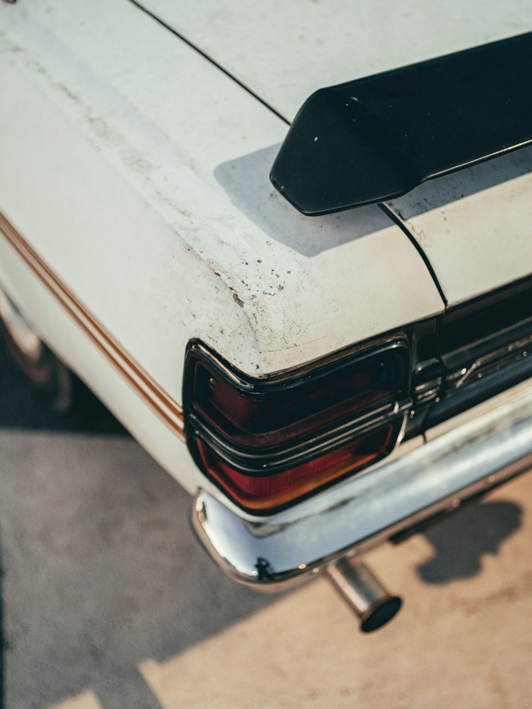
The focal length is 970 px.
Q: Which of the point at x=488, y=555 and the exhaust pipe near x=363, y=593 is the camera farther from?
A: It would be the point at x=488, y=555.
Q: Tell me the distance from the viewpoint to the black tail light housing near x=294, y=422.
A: Approximately 108.0 centimeters.
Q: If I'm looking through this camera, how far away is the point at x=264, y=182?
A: The depth is 110.1 centimeters.
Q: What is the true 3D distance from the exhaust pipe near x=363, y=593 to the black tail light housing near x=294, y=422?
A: Just about 33.1 centimeters.
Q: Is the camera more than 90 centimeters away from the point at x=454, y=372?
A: yes
